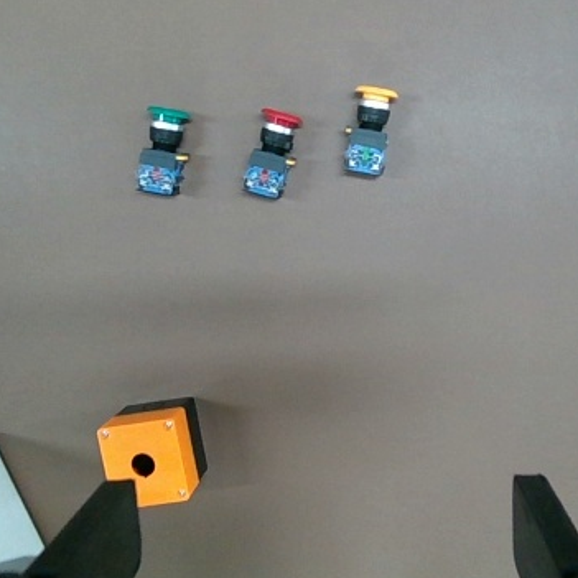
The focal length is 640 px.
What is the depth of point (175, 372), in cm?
62.5
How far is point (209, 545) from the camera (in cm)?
64.5
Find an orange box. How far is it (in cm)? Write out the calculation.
Pixel: (150, 443)
Edges: (103, 462), (202, 446)
Span in pixels = √((202 − 103)² + (462 − 446)²) = 100 px
Physical span ≈ 8.8 cm
Depth = focal length × physical span ÷ span in pixels = 640 × 8.8 ÷ 100 = 56.3 cm
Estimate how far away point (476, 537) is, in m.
0.638
